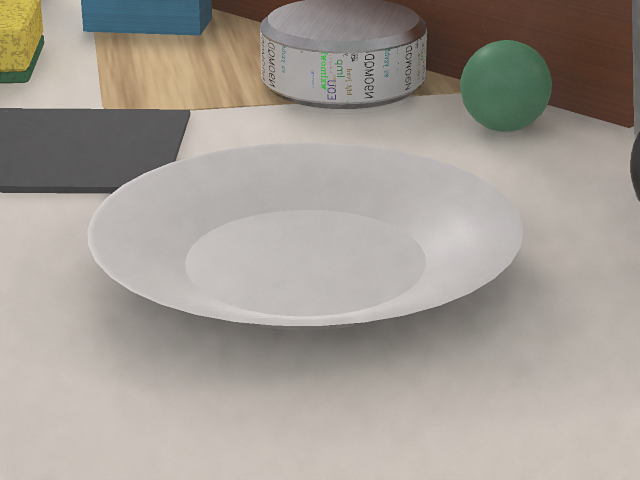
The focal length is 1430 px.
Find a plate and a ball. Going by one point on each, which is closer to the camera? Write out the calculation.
Plate: at (305, 234), depth ≈ 56.8 cm
Ball: at (506, 85), depth ≈ 65.3 cm
Compare the depths: 56.8 < 65.3
Answer: plate
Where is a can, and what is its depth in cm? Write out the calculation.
Pixel: (343, 53)
Edges: (261, 54), (425, 54)
Span in pixels = 425 - 261 = 164 px
Actual span ≈ 8.2 cm
Distance = focal length · actual span / span in pixels = 1430 · 8.2 / 164 = 71.5 cm
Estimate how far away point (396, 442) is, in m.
0.441
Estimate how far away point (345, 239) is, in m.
0.563
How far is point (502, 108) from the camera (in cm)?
65.7
